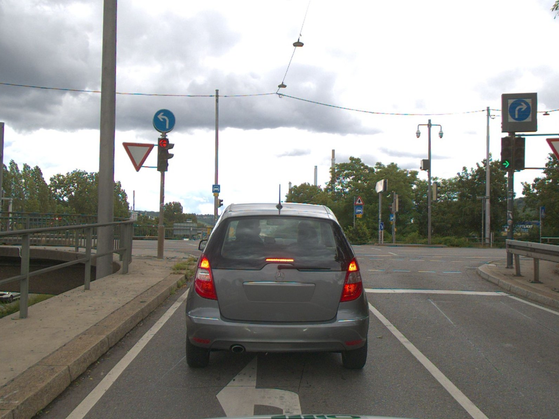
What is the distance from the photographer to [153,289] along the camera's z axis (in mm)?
9338

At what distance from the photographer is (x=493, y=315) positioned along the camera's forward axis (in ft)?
28.0

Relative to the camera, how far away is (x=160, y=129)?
15.3 metres

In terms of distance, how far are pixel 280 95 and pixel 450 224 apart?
21.7 meters

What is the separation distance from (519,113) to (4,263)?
52.1 ft

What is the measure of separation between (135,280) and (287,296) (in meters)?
6.07

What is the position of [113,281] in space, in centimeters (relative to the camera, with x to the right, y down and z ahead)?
(-299, 124, 1023)

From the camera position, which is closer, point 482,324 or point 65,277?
point 482,324

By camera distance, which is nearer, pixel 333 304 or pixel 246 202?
pixel 333 304

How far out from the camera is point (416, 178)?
5728 cm

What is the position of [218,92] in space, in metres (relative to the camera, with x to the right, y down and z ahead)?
(-5.08, -9.22, 46.60)

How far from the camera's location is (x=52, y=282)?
710 inches

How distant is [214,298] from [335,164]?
237 ft

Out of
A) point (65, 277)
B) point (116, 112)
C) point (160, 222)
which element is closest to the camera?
point (116, 112)

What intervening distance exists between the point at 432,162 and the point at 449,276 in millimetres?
16173

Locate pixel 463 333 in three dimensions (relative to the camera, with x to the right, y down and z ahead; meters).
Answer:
(2.39, 1.53, 7.30)

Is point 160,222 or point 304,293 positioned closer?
point 304,293

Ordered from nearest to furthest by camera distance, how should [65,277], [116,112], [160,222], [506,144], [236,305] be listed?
1. [236,305]
2. [116,112]
3. [506,144]
4. [65,277]
5. [160,222]

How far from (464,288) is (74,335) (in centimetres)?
836

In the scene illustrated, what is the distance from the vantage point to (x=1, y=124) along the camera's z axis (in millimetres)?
40998

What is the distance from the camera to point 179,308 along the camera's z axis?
340 inches

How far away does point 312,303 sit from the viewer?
4.99 meters

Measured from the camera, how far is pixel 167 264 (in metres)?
13.9
